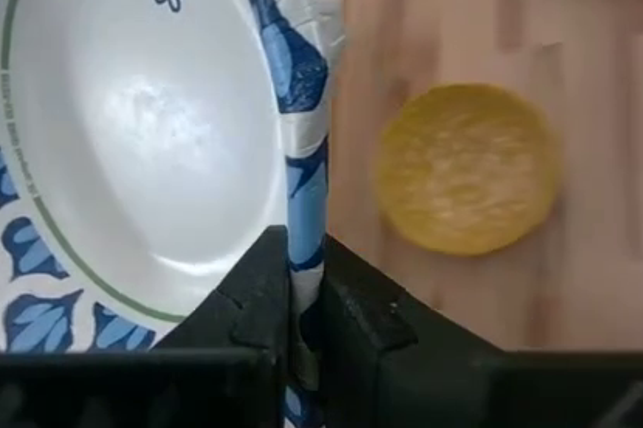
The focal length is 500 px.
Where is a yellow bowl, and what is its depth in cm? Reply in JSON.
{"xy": [467, 163], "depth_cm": 38.9}
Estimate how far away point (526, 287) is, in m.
0.34
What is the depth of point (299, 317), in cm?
8.8
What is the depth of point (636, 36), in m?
0.34
